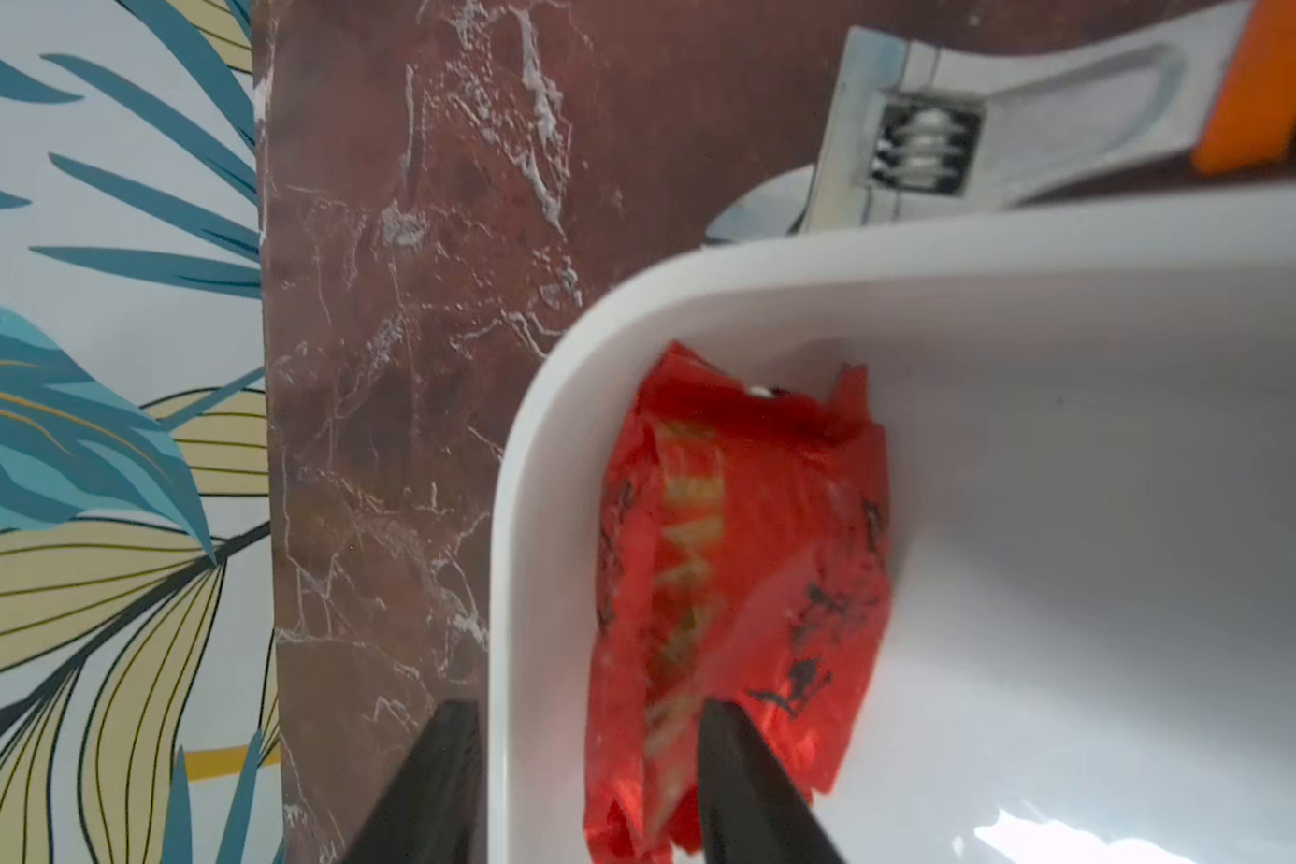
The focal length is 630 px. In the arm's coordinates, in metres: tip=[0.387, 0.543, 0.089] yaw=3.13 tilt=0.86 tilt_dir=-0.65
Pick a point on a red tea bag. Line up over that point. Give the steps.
Red tea bag: at (745, 594)
Spot straight below the gripper: (644, 699)
Error right in the image ≈ 0.013 m
Error up in the image ≈ 0.017 m
Image right, in the arm's axes = (cos(yaw), sin(yaw)) = (cos(3.13), sin(3.13)) = (-1.000, 0.012)
Image up, in the arm's axes = (-sin(yaw), cos(yaw)) = (-0.012, -1.000)
Move = error right · image right + error up · image up = 0.013 · (-1.000, 0.012) + 0.017 · (-0.012, -1.000) = (-0.013, -0.017) m
New position = tip + move = (0.387, 0.543) + (-0.013, -0.017) = (0.374, 0.526) m
Distance to move = √((-0.013)² + (-0.017)²) = 0.021 m
Lined up to begin with (within 0.02 m)? 0.021 ≥ 0.02, so no
